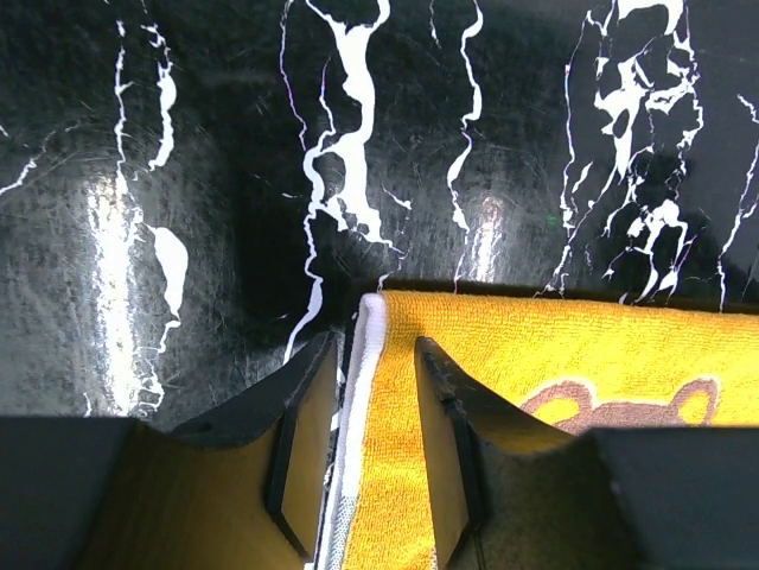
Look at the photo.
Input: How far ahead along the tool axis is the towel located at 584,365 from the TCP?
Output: 0.6 in.
